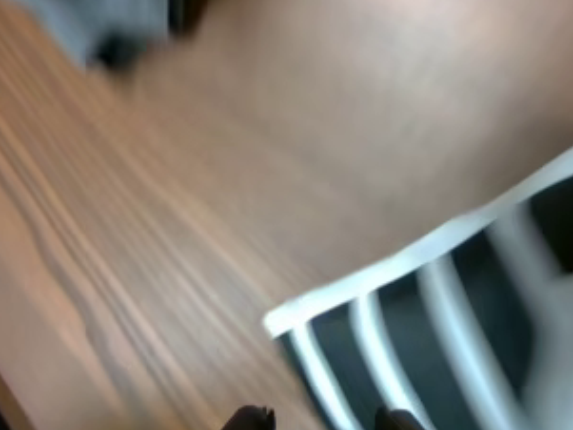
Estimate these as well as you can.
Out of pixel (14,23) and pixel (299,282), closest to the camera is pixel (299,282).
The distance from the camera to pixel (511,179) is 0.244 metres.
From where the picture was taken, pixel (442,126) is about 0.263 metres away.
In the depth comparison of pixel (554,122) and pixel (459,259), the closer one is pixel (459,259).
